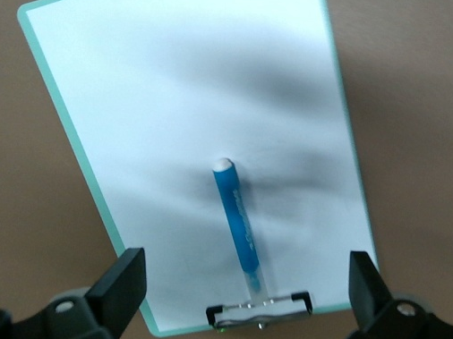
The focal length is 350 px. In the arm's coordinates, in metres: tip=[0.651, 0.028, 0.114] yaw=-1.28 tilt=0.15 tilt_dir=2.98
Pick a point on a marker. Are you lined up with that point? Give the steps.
Marker: at (235, 221)
Where the gripper would land: (267, 172)
Gap right in the image ≈ -0.025 m
Gap up in the image ≈ -0.038 m
Image right, in the arm's axes = (cos(yaw), sin(yaw)) = (cos(-1.28), sin(-1.28)) = (0.287, -0.958)
Image up, in the arm's axes = (-sin(yaw), cos(yaw)) = (0.958, 0.287)
Move = gap right × image right + gap up × image up = -0.025 × (0.287, -0.958) + (-0.038) × (0.958, 0.287) = (-0.044, 0.013) m
Target = tip + move = (0.651, 0.028) + (-0.044, 0.013) = (0.607, 0.041) m
Distance to move = √((-0.044)² + 0.013²) = 0.046 m
Lined up (within 0.02 m)? 0.046 ≥ 0.02, so no
